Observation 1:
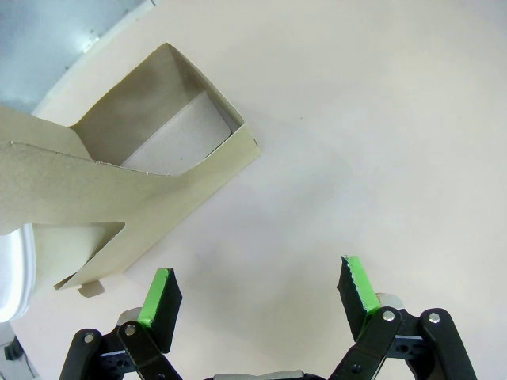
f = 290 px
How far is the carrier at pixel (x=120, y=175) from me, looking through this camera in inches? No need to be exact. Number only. 5
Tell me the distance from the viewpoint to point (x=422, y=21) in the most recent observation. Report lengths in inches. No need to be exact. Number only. 9
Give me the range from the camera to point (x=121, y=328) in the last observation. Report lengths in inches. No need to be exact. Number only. 3
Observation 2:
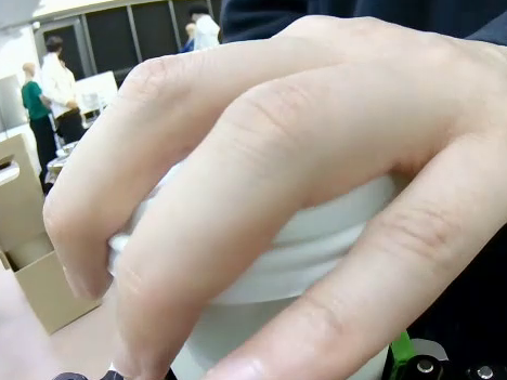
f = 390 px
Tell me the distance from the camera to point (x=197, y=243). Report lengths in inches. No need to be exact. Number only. 3
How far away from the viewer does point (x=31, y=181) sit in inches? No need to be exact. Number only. 18
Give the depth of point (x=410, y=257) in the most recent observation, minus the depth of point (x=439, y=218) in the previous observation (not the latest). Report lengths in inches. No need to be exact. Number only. -6
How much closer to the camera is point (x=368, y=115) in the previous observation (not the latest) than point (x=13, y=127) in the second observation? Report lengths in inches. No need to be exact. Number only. 199
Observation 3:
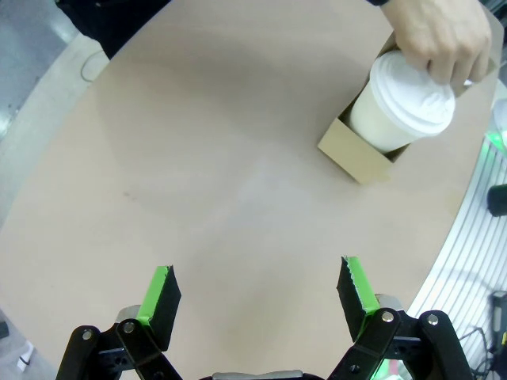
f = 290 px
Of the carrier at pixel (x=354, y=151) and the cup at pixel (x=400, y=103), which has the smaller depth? cup
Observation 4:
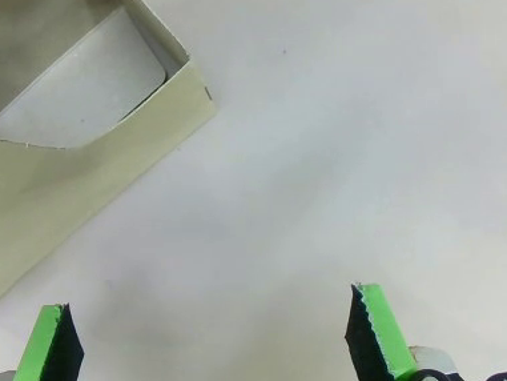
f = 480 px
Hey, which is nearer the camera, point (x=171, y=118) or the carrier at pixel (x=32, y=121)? point (x=171, y=118)
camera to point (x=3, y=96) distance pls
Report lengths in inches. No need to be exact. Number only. 9
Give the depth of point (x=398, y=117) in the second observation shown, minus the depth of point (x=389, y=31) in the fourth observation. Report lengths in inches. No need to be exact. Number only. -7
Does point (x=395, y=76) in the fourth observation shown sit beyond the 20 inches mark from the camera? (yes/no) no
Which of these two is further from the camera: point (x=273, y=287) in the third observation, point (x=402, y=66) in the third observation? point (x=273, y=287) in the third observation
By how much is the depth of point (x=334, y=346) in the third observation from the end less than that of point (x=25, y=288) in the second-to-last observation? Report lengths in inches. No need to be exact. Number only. 11
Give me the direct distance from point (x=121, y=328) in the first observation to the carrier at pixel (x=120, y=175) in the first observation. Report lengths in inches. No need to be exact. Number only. 3
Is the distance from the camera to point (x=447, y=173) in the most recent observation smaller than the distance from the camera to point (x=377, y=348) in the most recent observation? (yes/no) no
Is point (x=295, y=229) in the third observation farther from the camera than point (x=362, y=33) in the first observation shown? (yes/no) yes
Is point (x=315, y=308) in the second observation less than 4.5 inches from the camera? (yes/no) yes
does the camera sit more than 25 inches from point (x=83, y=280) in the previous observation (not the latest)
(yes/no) no
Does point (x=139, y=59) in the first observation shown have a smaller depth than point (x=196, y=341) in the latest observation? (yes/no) no
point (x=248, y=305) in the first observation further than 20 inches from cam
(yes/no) no
